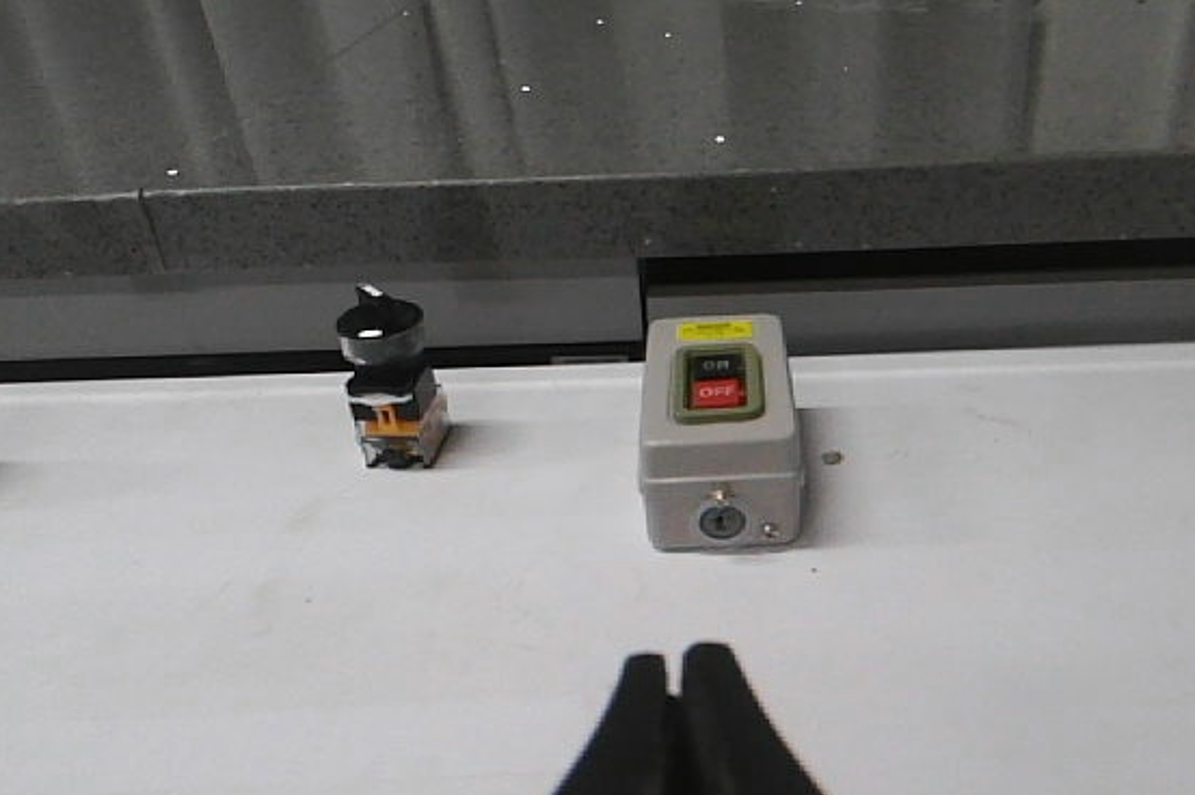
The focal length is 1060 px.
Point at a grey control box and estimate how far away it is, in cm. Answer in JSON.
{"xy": [718, 420], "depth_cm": 37.7}
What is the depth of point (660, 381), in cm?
40.4
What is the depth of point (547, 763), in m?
0.32
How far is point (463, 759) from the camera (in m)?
0.32
